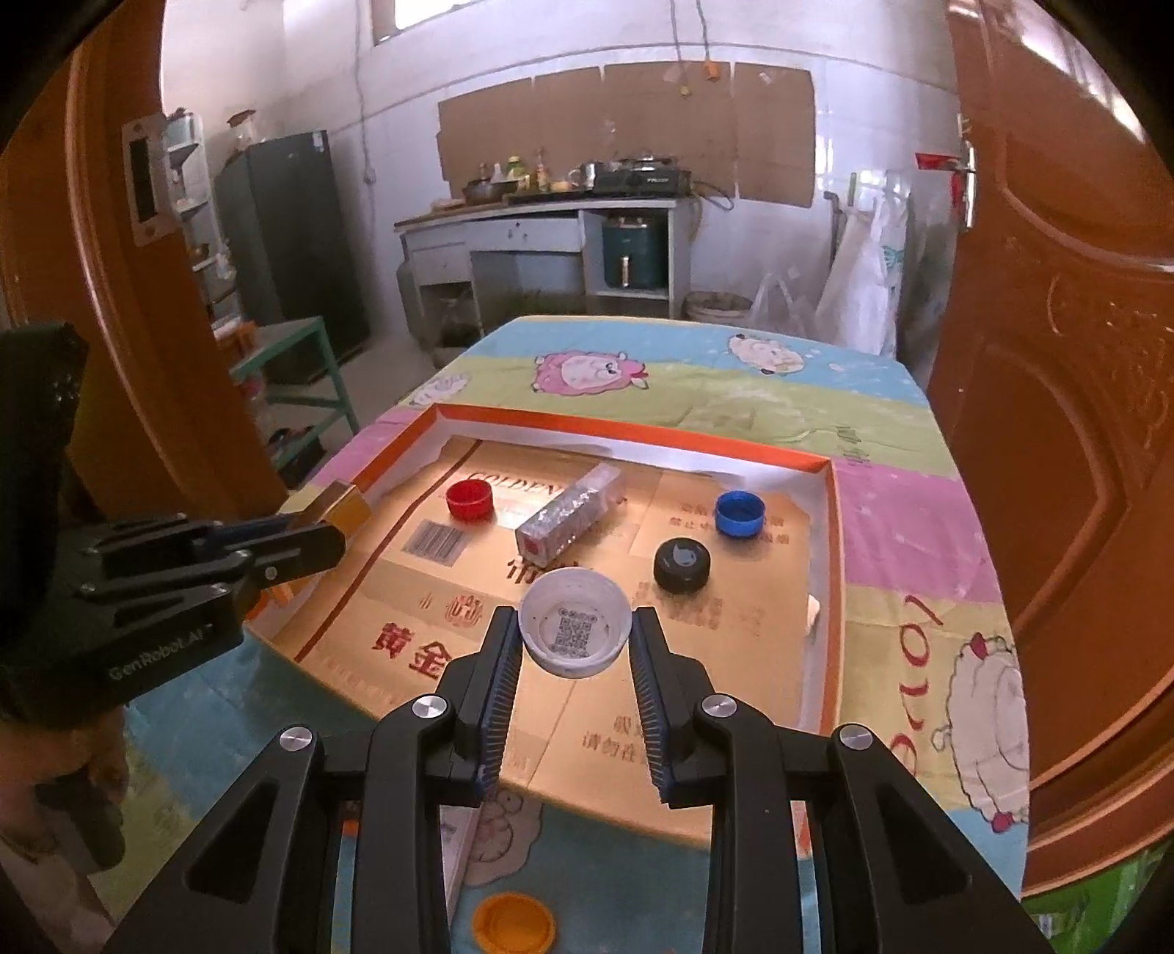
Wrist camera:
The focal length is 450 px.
1. With left and right reversed by mistake, which of the blue cap at x=739, y=511 or the red cap at x=470, y=498 would be picked as 'the one on the right'?
(A) the red cap
(B) the blue cap
(A) the red cap
2. If a person has spotted the black cap at x=682, y=561, is looking rightward in the picture the right advice for finding the red cap at x=470, y=498?
(A) yes
(B) no
(B) no
